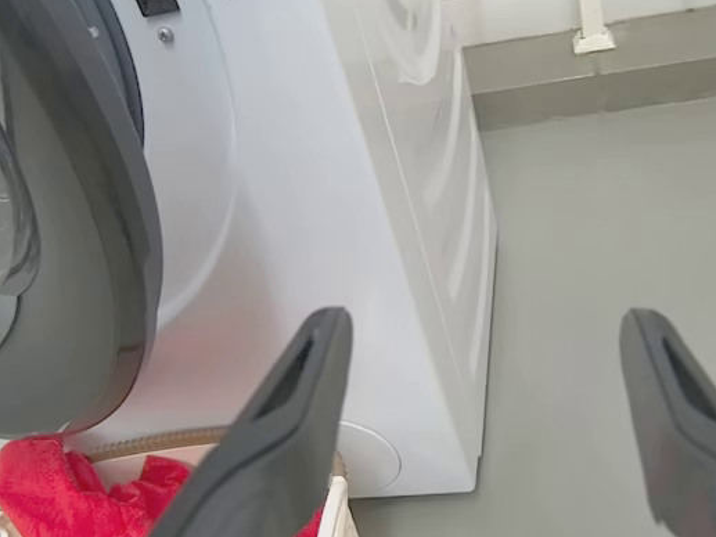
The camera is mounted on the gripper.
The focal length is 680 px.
farther from viewpoint pixel (619, 28) vs pixel (445, 206)	pixel (619, 28)
nearer to lens (pixel (255, 175) / pixel (633, 71))	pixel (255, 175)
pixel (553, 341) distance from lens	741 millimetres
measured distance pixel (553, 341) to pixel (633, 71)	597 millimetres
true distance pixel (619, 28) to pixel (255, 175)	1060 millimetres
range to pixel (414, 285)	482 millimetres
depth at pixel (118, 222)	412 millimetres
pixel (445, 206) to pixel (414, 285) straight line	135 millimetres
